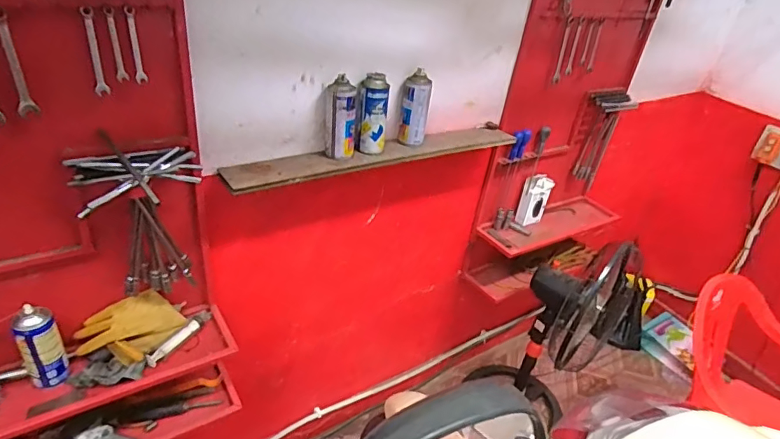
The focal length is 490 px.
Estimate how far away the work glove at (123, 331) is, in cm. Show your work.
Edge pixels: (78, 355), (157, 291)
True span ≈ 20.8 cm
Span in pixels = sqrt((157 - 78)^2 + (355 - 291)^2) = 102 px
Distance = focal length * true span / span in pixels = 490 * 20.8 / 102 = 99.9 cm
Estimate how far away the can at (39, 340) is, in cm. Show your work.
Edge pixels: (25, 303), (54, 386)
True span ≈ 16.3 cm
Span in pixels = sqrt((54 - 25)^2 + (386 - 303)^2) = 88 px
Distance = focal length * true span / span in pixels = 490 * 16.3 / 88 = 90.8 cm
